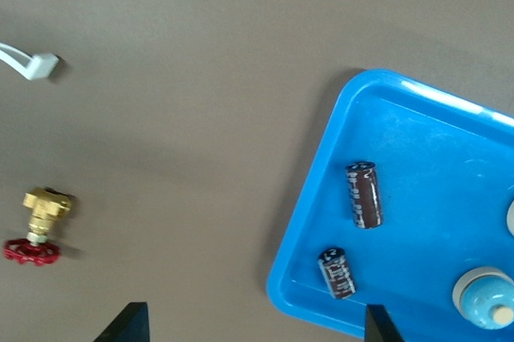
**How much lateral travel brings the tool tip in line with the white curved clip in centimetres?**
left 20.9

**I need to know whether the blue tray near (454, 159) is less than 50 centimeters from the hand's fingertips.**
yes

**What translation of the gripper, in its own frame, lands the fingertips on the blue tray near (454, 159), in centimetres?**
right 18.5, then up 7.0, then forward 21.1

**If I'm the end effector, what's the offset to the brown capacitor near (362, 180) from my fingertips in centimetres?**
right 8.8, then up 5.0, then forward 18.6

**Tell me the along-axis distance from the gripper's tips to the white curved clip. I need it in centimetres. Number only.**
17.8

